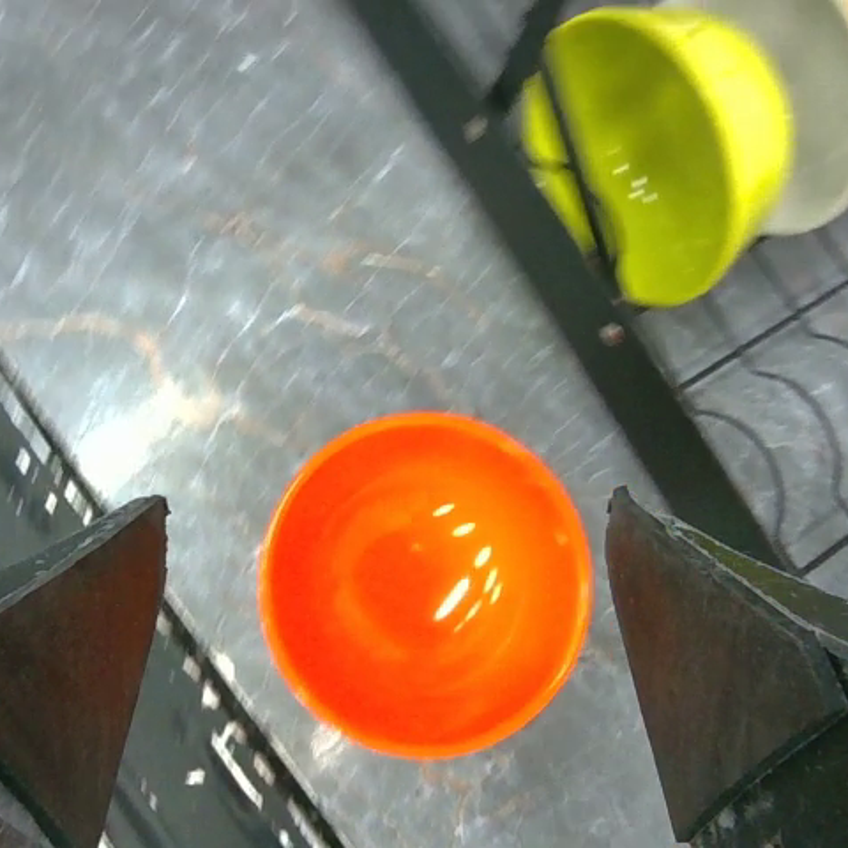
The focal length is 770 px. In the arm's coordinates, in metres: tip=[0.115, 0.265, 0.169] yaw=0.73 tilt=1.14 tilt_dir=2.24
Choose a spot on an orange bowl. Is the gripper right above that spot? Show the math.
Orange bowl: at (426, 548)
Going straight down, the gripper lands at: (338, 562)
Offset right in the image ≈ 0.033 m
Offset up in the image ≈ 0.005 m
Image right, in the arm's axes = (cos(yaw), sin(yaw)) = (cos(0.73), sin(0.73)) = (0.745, 0.667)
Image up, in the arm's axes = (-sin(yaw), cos(yaw)) = (-0.667, 0.745)
Move = offset right * image right + offset up * image up = 0.033 * (0.745, 0.667) + 0.005 * (-0.667, 0.745) = (0.021, 0.026) m
Target = tip + move = (0.115, 0.265) + (0.021, 0.026) = (0.136, 0.291) m
Length of the move = sqrt(0.021^2 + 0.026^2) = 0.033 m
Lined up (within 0.02 m)? 0.033 >= 0.02, so no
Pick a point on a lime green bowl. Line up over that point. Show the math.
Lime green bowl: at (649, 168)
Going straight down, the gripper lands at: (338, 562)
Offset right in the image ≈ 0.126 m
Offset up in the image ≈ 0.163 m
Image right, in the arm's axes = (cos(yaw), sin(yaw)) = (cos(0.73), sin(0.73)) = (0.745, 0.667)
Image up, in the arm's axes = (-sin(yaw), cos(yaw)) = (-0.667, 0.745)
Move = offset right * image right + offset up * image up = 0.126 * (0.745, 0.667) + 0.163 * (-0.667, 0.745) = (-0.015, 0.205) m
Target = tip + move = (0.115, 0.265) + (-0.015, 0.205) = (0.100, 0.470) m
Length of the move = sqrt((-0.015)^2 + 0.205^2) = 0.206 m
Lined up already (within 0.02 m)? 0.206 >= 0.02, so no
